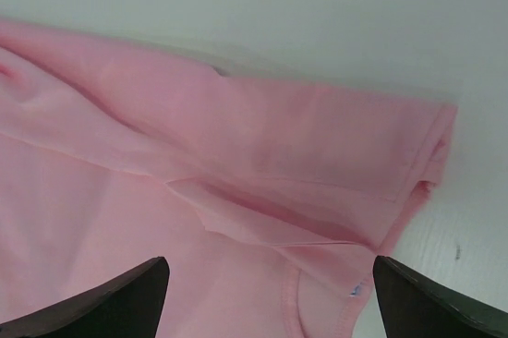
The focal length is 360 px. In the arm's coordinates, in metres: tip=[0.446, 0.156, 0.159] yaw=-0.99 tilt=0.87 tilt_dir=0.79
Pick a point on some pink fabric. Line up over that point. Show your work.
Pink fabric: at (122, 154)
Where the gripper would land: (313, 239)
Gap right in the picture ≈ -0.168 m
Gap up in the picture ≈ 0.072 m
Picture right, in the arm's axes = (cos(yaw), sin(yaw)) = (cos(-0.99), sin(-0.99)) = (0.549, -0.836)
Picture up, in the arm's axes = (-sin(yaw), cos(yaw)) = (0.836, 0.549)
Move = gap right × picture right + gap up × picture up = -0.168 × (0.549, -0.836) + 0.072 × (0.836, 0.549) = (-0.032, 0.180) m
New position = tip + move = (0.446, 0.156) + (-0.032, 0.180) = (0.414, 0.336) m
Distance to move = √((-0.032)² + 0.180²) = 0.183 m
Lined up to begin with (within 0.02 m)? 0.183 ≥ 0.02, so no
